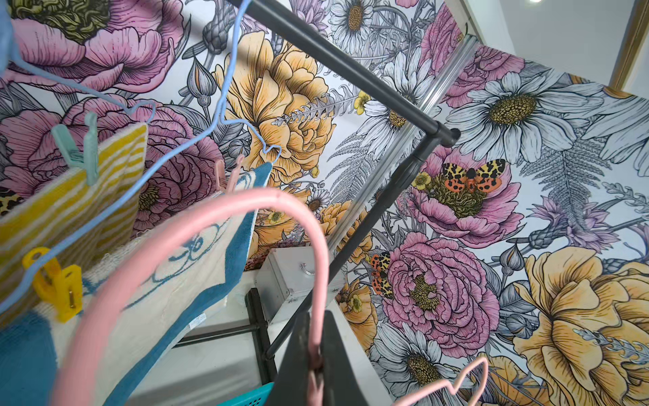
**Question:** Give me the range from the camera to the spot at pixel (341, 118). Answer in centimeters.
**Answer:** Roughly 63.3 centimeters.

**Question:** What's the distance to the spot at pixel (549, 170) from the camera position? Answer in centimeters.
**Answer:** It's 54.5 centimeters away.

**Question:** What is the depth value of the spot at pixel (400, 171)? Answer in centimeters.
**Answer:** 36.9 centimeters.

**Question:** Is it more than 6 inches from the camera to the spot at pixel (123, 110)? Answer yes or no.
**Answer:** yes

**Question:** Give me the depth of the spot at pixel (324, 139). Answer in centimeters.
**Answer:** Approximately 64.6 centimeters.

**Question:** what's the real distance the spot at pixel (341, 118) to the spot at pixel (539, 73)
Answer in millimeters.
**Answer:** Roughly 502 millimeters in a straight line.

